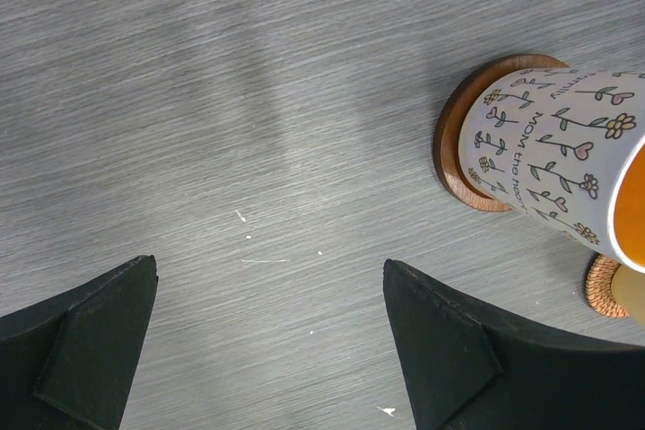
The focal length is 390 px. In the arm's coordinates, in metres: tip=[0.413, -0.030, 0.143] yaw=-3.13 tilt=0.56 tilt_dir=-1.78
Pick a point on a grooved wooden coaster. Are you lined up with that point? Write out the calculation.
Grooved wooden coaster: at (511, 63)
Spot straight below the gripper: (247, 185)
Gap right in the picture ≈ 0.172 m
Gap up in the picture ≈ 0.079 m
Picture right, in the arm's axes = (cos(yaw), sin(yaw)) = (cos(-3.13), sin(-3.13)) = (-1.000, -0.012)
Picture up, in the arm's axes = (-sin(yaw), cos(yaw)) = (0.012, -1.000)
Move = gap right * picture right + gap up * picture up = 0.172 * (-1.000, -0.012) + 0.079 * (0.012, -1.000) = (-0.171, -0.081) m
Target = tip + move = (0.413, -0.030) + (-0.171, -0.081) = (0.242, -0.111) m
Distance to move = sqrt((-0.171)^2 + (-0.081)^2) = 0.189 m
Lined up (within 0.02 m)? 0.189 >= 0.02, so no
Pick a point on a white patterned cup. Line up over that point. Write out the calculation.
White patterned cup: at (559, 125)
Spot straight below the gripper: (247, 185)
Gap right in the picture ≈ 0.145 m
Gap up in the picture ≈ 0.047 m
Picture right, in the arm's axes = (cos(yaw), sin(yaw)) = (cos(-3.13), sin(-3.13)) = (-1.000, -0.012)
Picture up, in the arm's axes = (-sin(yaw), cos(yaw)) = (0.012, -1.000)
Move = gap right * picture right + gap up * picture up = 0.145 * (-1.000, -0.012) + 0.047 * (0.012, -1.000) = (-0.144, -0.049) m
Target = tip + move = (0.413, -0.030) + (-0.144, -0.049) = (0.269, -0.079) m
Distance to move = sqrt((-0.144)^2 + (-0.049)^2) = 0.152 m
Lined up before moving (within 0.02 m)? 0.152 >= 0.02, so no
